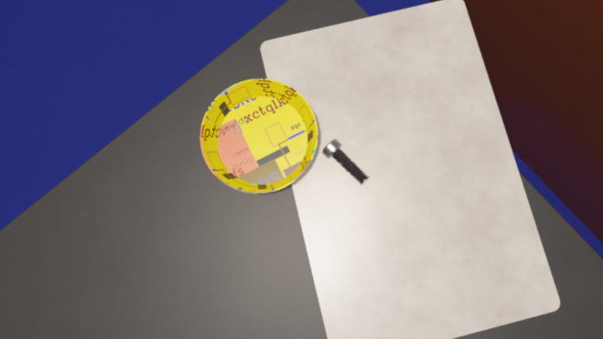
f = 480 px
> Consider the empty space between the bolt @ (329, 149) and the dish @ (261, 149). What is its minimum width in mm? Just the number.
13
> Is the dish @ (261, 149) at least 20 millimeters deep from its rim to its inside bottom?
yes
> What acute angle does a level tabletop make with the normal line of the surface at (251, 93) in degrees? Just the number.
23
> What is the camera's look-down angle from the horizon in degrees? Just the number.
81
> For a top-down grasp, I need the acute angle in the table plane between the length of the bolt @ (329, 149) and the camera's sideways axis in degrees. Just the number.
45
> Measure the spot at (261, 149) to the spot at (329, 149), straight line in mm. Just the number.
88
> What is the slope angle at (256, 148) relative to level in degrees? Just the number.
0
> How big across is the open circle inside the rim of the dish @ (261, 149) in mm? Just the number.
137
